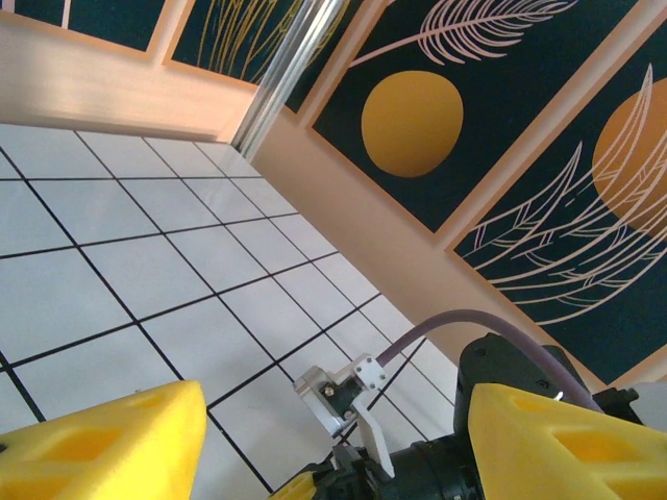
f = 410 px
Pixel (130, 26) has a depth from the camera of 522 mm.
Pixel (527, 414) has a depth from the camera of 75 mm.
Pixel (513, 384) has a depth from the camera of 227 mm.
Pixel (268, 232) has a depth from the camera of 617 mm.
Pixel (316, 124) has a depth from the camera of 784 mm.
